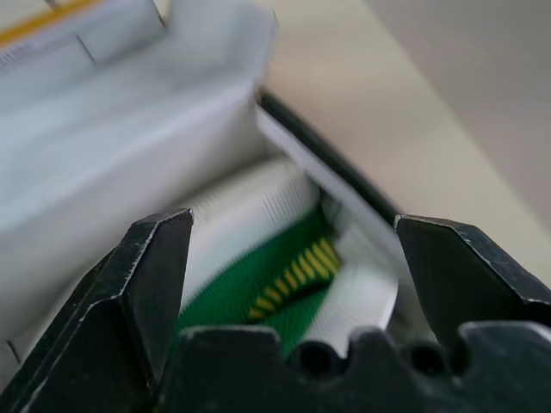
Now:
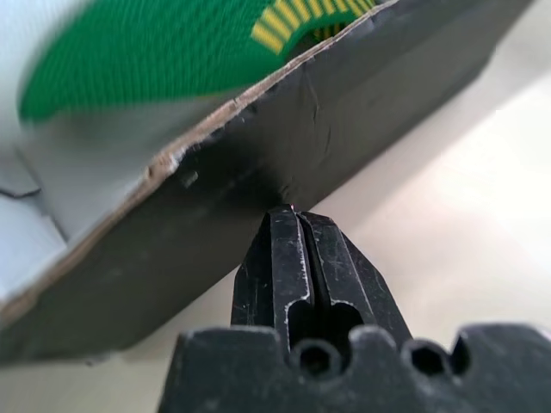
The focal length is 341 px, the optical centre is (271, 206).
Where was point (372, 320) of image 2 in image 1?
on the gripper
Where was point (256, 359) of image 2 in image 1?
on the gripper
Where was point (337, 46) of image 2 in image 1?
moved
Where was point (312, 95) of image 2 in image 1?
out of view
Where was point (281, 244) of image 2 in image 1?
moved
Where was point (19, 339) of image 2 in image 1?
out of view
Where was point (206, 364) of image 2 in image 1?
on the gripper
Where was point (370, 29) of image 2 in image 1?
moved
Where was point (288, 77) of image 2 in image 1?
moved
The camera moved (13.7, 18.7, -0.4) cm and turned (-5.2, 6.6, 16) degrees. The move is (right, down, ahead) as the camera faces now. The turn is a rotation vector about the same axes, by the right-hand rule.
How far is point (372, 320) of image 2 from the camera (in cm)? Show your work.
In image 1: it moves with the camera, so can't triangulate
Depth by eye ≈ 5.8 cm
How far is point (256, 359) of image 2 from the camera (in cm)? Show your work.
In image 1: it moves with the camera, so can't triangulate
Depth by eye ≈ 5.0 cm
